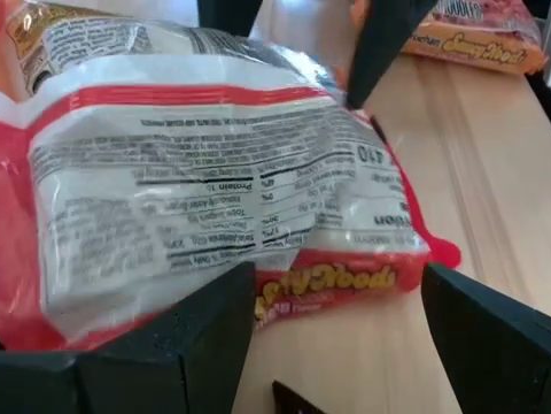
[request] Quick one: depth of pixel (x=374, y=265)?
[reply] About 0.116 metres from the camera.
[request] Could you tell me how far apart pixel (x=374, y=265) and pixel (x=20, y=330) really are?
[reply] About 0.094 metres.
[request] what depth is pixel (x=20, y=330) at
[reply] Looks like 0.089 metres.
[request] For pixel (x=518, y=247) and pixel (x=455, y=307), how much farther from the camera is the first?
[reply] Roughly 0.079 metres farther from the camera.
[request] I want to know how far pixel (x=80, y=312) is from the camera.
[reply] I'd estimate 0.089 metres.
